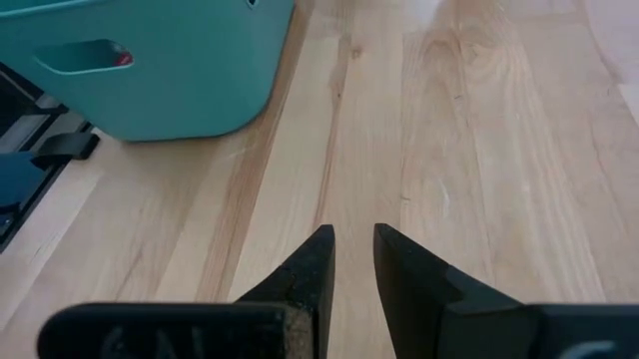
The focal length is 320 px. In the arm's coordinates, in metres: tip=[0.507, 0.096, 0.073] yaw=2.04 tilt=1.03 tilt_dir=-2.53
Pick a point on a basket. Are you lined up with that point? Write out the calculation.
Basket: at (150, 69)
Spot straight below the gripper: (372, 299)
Offset right in the image ≈ -0.110 m
Offset up in the image ≈ 0.114 m
Image right, in the arm's axes = (cos(yaw), sin(yaw)) = (cos(2.04), sin(2.04)) = (-0.452, 0.892)
Image up, in the arm's axes = (-sin(yaw), cos(yaw)) = (-0.892, -0.452)
Move = offset right · image right + offset up · image up = -0.110 · (-0.452, 0.892) + 0.114 · (-0.892, -0.452) = (-0.052, -0.150) m
New position = tip + move = (0.507, 0.096) + (-0.052, -0.150) = (0.455, -0.054) m
Distance to move = √((-0.052)² + (-0.150)²) = 0.159 m
Lined up (within 0.02 m)? 0.159 ≥ 0.02, so no
